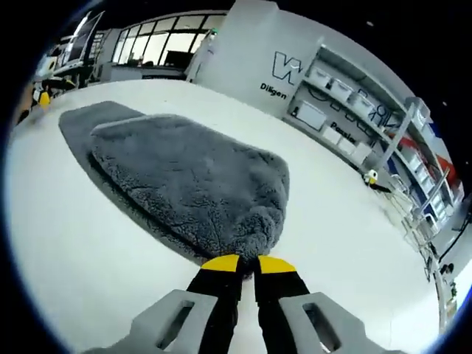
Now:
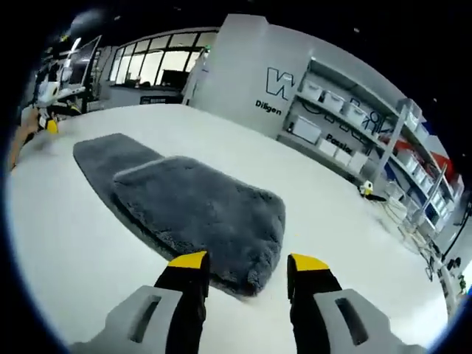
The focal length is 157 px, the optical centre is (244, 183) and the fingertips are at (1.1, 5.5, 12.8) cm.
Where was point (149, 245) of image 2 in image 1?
[119, 206]
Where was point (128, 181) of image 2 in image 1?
[105, 134]
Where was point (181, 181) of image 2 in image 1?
[169, 138]
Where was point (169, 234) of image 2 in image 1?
[142, 192]
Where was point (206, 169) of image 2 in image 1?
[199, 128]
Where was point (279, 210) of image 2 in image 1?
[282, 173]
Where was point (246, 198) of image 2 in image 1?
[243, 157]
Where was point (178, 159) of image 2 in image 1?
[169, 117]
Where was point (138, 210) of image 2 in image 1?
[111, 165]
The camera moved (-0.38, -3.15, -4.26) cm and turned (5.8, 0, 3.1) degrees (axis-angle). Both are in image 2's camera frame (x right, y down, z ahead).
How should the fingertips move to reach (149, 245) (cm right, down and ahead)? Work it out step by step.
Same point in image 1: (119, 206)
Lens distortion: too large to triangulate
Depth by eye ~ 14.7 cm
Right of the camera ~ -11.0 cm
Down from the camera ~ 7.2 cm
From the fingertips = (right, down, depth) - fingertips = (-11.0, 7.2, 14.7) - (1.1, 5.5, 12.8) = (-12.1, 1.7, 1.9) cm
Would closing now pinch that exact spot? no
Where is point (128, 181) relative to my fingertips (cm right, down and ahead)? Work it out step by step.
Same point in image 1: (105, 134)
Lens distortion: too large to triangulate
Depth by eye ~ 17.0 cm
Right of the camera ~ -15.8 cm
Down from the camera ~ -0.3 cm
From the fingertips = (right, down, depth) - fingertips = (-15.8, -0.3, 17.0) - (1.1, 5.5, 12.8) = (-16.9, -5.8, 4.2) cm
Would closing now pinch that exact spot? no
